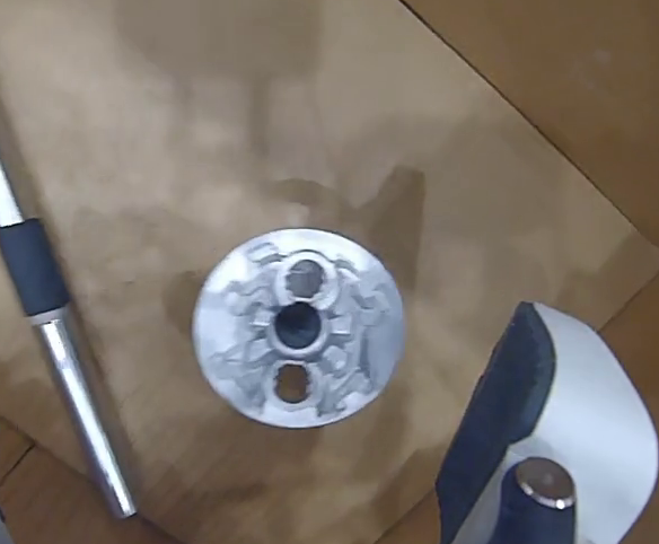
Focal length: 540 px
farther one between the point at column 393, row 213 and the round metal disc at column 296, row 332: point at column 393, row 213
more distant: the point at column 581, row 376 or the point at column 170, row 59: point at column 170, row 59
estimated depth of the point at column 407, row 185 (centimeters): 20
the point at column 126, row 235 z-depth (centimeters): 20
